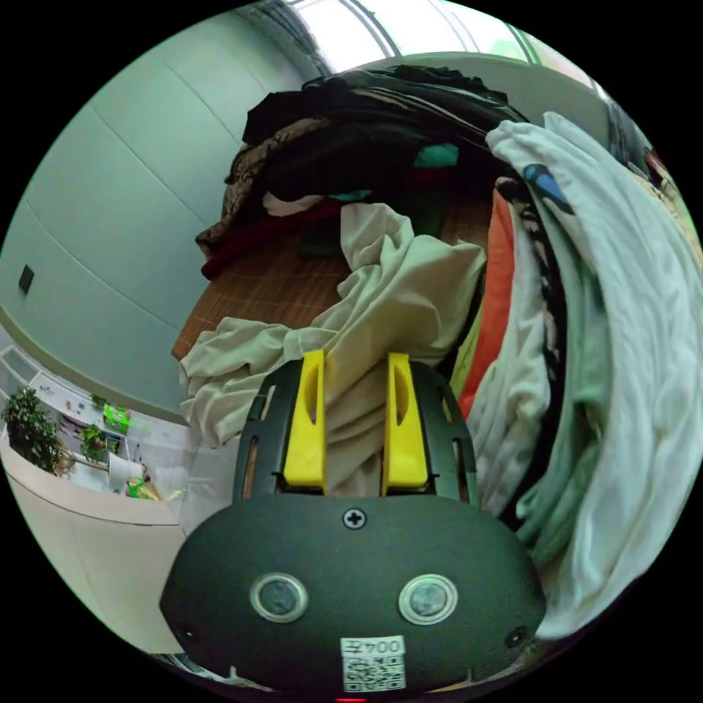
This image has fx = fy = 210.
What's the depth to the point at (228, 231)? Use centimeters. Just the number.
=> 38.2
